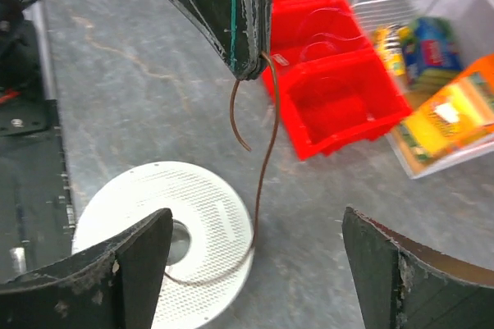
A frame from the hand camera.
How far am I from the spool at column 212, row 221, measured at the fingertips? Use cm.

24.3 cm

